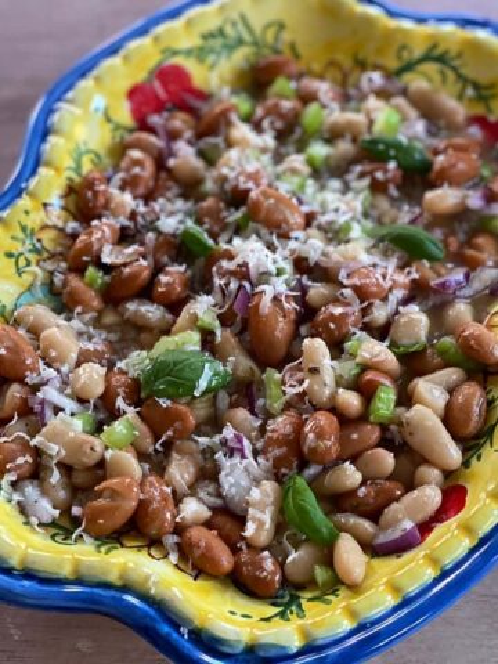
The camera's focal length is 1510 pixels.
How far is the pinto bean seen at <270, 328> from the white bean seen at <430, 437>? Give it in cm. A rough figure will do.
Best guess: 4 centimetres.
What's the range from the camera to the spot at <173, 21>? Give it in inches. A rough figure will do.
16 inches or so.
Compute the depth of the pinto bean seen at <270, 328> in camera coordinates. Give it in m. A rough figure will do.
0.34 metres from the camera.
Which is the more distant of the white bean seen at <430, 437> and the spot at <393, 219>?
The spot at <393, 219> is the farther one.
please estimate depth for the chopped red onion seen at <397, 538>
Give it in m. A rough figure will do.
Its depth is about 0.31 metres.
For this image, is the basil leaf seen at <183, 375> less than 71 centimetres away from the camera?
Yes.
